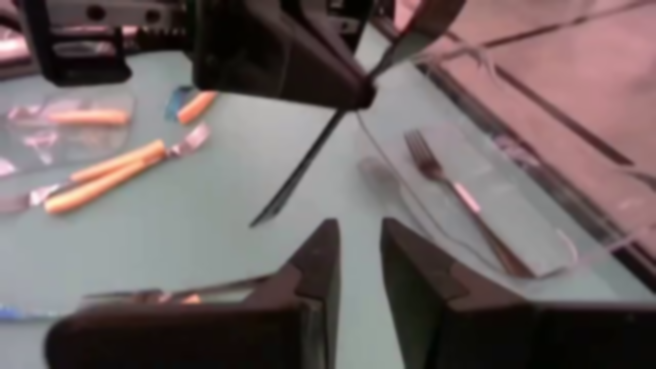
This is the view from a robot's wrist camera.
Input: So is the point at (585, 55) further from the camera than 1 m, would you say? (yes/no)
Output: Yes
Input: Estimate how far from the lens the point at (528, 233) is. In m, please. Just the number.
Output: 0.335
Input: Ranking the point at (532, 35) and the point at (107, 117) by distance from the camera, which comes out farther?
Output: point at (532, 35)
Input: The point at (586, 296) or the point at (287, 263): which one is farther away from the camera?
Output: point at (586, 296)
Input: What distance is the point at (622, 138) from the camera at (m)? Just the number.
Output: 1.607
